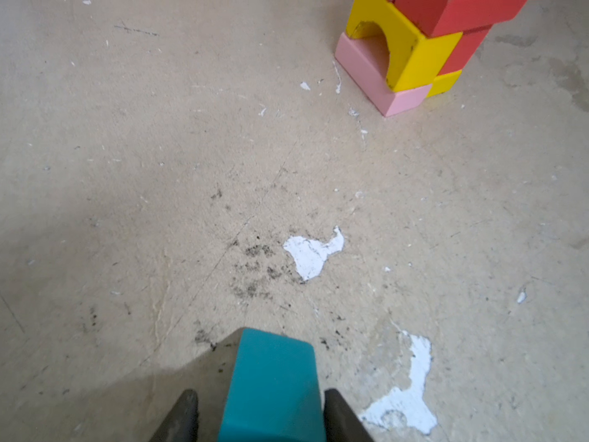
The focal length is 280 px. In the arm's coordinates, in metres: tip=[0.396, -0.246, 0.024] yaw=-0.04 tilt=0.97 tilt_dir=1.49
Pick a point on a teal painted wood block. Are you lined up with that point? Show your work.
Teal painted wood block: at (271, 369)
Where the gripper would land if lowered straight down: (258, 409)
Gap right in the image ~ 0.005 m
Gap up in the image ~ 0.011 m
Image right, in the arm's axes = (cos(yaw), sin(yaw)) = (cos(-0.04), sin(-0.04)) = (0.999, -0.040)
Image up, in the arm's axes = (-sin(yaw), cos(yaw)) = (0.040, 0.999)
Move = gap right * image right + gap up * image up = 0.005 * (0.999, -0.040) + 0.011 * (0.040, 0.999) = (0.005, 0.011) m
New position = tip + move = (0.396, -0.246) + (0.005, 0.011) = (0.401, -0.235) m
Length of the move = sqrt(0.005**2 + 0.011**2) = 0.012 m
Lined up (within 0.02 m)? 0.012 < 0.02, so yes
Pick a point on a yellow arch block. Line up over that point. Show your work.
Yellow arch block: at (408, 48)
Where the gripper would land if lowered straight down: (258, 409)
Gap right in the image ~ 0.076 m
Gap up in the image ~ 0.152 m
Image right, in the arm's axes = (cos(yaw), sin(yaw)) = (cos(-0.04), sin(-0.04)) = (0.999, -0.040)
Image up, in the arm's axes = (-sin(yaw), cos(yaw)) = (0.040, 0.999)
Move = gap right * image right + gap up * image up = 0.076 * (0.999, -0.040) + 0.152 * (0.040, 0.999) = (0.082, 0.149) m
New position = tip + move = (0.396, -0.246) + (0.082, 0.149) = (0.478, -0.097) m
Length of the move = sqrt(0.082**2 + 0.149**2) = 0.170 m
Lined up already (within 0.02 m)? 0.170 >= 0.02, so no
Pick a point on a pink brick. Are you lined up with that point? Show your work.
Pink brick: at (377, 80)
Where the gripper would land if lowered straight down: (258, 409)
Gap right in the image ~ 0.072 m
Gap up in the image ~ 0.164 m
Image right, in the arm's axes = (cos(yaw), sin(yaw)) = (cos(-0.04), sin(-0.04)) = (0.999, -0.040)
Image up, in the arm's axes = (-sin(yaw), cos(yaw)) = (0.040, 0.999)
Move = gap right * image right + gap up * image up = 0.072 * (0.999, -0.040) + 0.164 * (0.040, 0.999) = (0.078, 0.161) m
New position = tip + move = (0.396, -0.246) + (0.078, 0.161) = (0.474, -0.085) m
Length of the move = sqrt(0.078**2 + 0.161**2) = 0.179 m
Lined up (within 0.02 m)? 0.179 >= 0.02, so no
